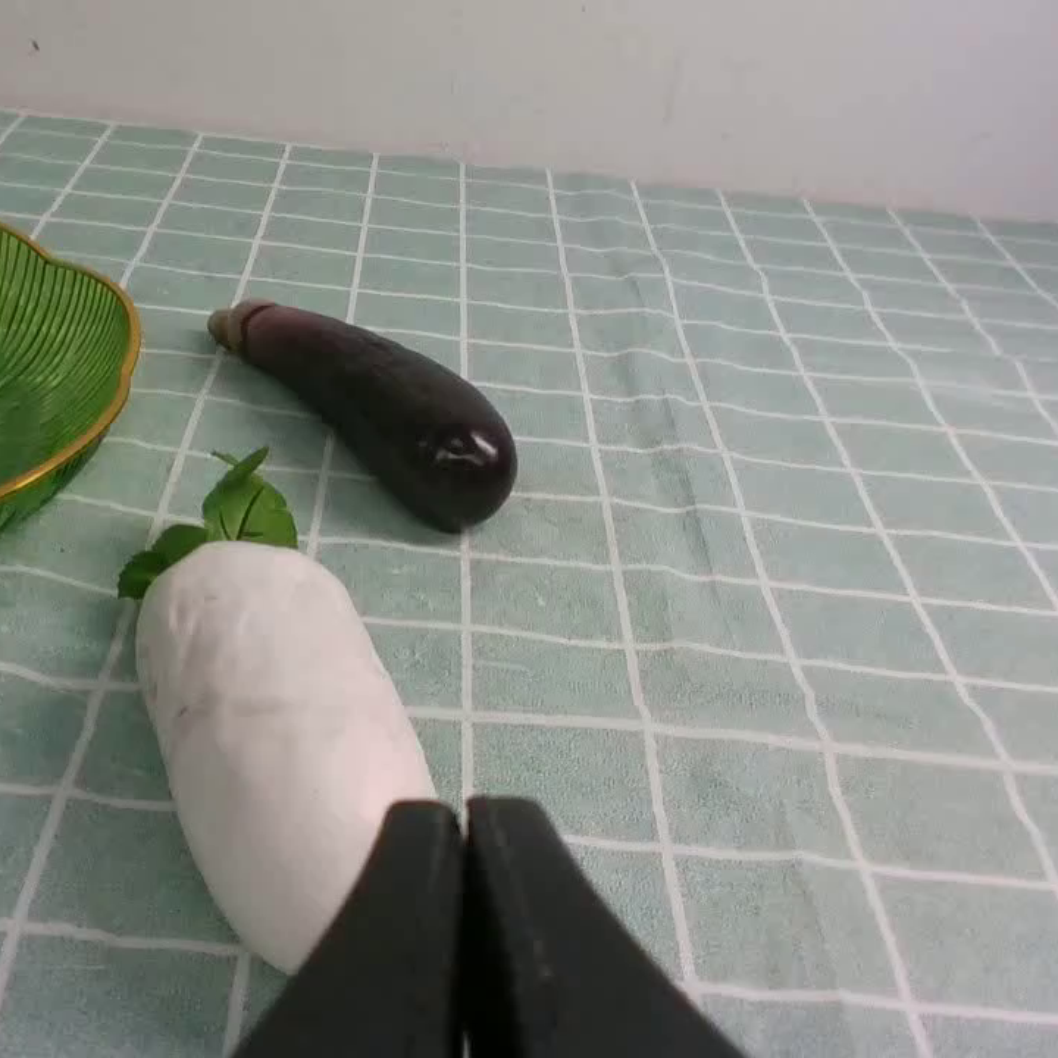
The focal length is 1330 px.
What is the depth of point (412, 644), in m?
0.374
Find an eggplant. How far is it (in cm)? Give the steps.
Location: (376, 406)
Opposite edges: (335, 434), (410, 350)
Size in the image = sqrt((410 - 335)^2 + (434 - 350)^2) = 113 px
Physical size: about 3.8 cm
Distance = focal length * physical size / size in the image = 1330 * 3.8 / 113 = 44.7 cm
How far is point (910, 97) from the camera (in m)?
0.716
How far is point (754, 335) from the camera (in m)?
0.577
